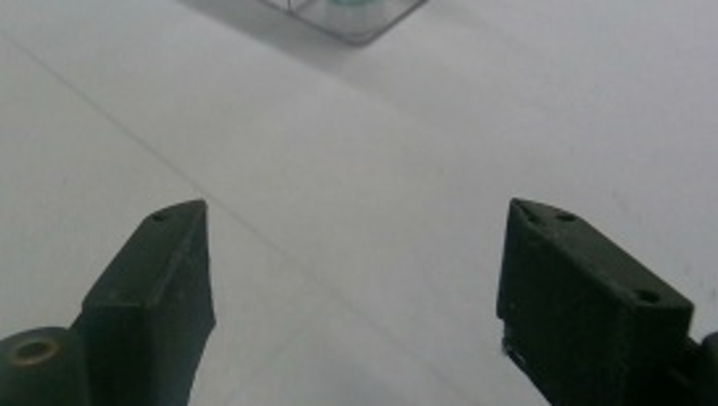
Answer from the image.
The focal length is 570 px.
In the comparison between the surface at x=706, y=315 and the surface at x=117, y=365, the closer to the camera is the surface at x=117, y=365.
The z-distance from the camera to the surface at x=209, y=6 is 28 centimeters.
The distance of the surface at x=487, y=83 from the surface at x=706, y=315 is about 11 centimeters.
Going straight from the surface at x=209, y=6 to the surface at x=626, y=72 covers 19 centimeters.
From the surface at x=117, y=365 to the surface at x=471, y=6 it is 24 centimeters.
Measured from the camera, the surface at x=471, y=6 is 26 centimeters away.
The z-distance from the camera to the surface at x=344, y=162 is 21 centimeters.
